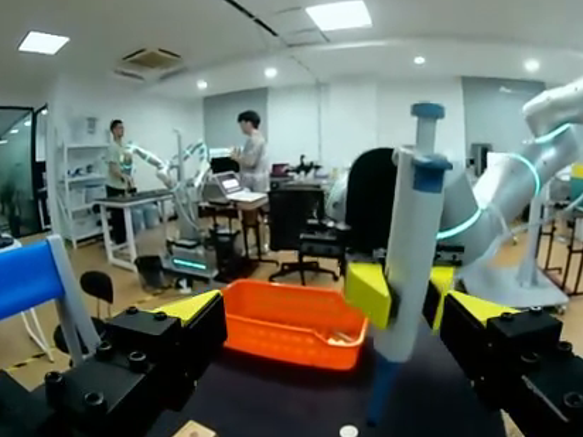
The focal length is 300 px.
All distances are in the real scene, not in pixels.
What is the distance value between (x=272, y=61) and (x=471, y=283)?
3.790 meters

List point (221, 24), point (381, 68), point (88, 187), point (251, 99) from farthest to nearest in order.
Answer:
1. point (251, 99)
2. point (381, 68)
3. point (88, 187)
4. point (221, 24)

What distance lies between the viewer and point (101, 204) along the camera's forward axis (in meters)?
2.845

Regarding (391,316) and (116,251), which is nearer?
(391,316)

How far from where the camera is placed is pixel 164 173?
2.663 meters

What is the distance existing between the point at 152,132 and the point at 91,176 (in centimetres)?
167.5

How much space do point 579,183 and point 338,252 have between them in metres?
2.538

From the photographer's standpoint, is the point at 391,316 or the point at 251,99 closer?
the point at 391,316

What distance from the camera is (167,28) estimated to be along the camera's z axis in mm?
2657

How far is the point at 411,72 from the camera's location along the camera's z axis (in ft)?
14.342

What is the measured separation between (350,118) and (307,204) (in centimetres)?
316.8

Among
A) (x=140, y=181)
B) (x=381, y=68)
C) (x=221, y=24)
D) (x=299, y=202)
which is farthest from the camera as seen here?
(x=140, y=181)

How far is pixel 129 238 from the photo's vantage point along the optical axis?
278.1 cm

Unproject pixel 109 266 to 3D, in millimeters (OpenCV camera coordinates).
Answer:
(-2097, 599, 2974)

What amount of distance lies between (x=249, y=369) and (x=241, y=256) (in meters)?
2.617

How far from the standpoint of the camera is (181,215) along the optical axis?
9.554 feet

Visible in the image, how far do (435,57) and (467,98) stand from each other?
4.417 feet

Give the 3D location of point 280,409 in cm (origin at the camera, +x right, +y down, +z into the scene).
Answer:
(-2.5, 28.3, 38.0)

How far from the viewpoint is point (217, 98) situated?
6039 mm

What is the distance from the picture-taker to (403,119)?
15.571ft

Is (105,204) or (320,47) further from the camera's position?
(320,47)

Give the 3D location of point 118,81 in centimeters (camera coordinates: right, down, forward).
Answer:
(-308.6, -221.9, 416.6)

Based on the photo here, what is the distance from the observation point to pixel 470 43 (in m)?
2.723
